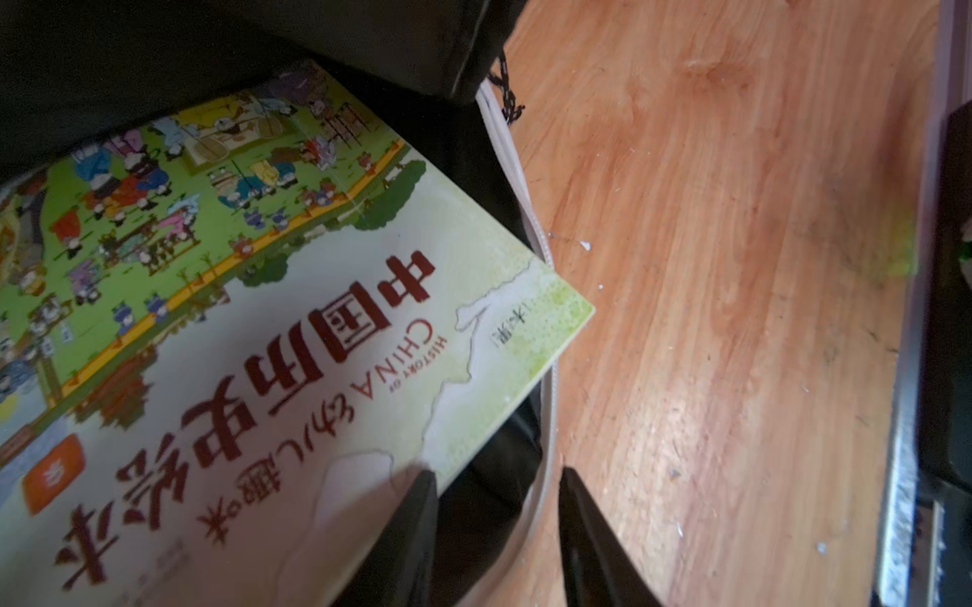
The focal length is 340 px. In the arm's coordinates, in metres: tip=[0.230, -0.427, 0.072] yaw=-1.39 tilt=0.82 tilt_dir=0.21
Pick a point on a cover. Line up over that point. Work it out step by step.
Cover: pixel (281, 327)
Spot straight below the gripper: (493, 467)
Error right in the image ≈ -0.069 m
Error up in the image ≈ 0.044 m
Image right, in the arm's axes = (cos(yaw), sin(yaw)) = (cos(-1.39), sin(-1.39)) = (0.180, -0.984)
Image up, in the arm's axes = (-sin(yaw), cos(yaw)) = (0.984, 0.180)
Move = error right × image right + error up × image up = -0.069 × (0.180, -0.984) + 0.044 × (0.984, 0.180) = (0.031, 0.076) m
Target = tip + move = (0.230, -0.427) + (0.031, 0.076) = (0.261, -0.351) m
Distance to move = √(0.031² + 0.076²) = 0.082 m
Lined up already (within 0.02 m)? 0.082 ≥ 0.02, so no
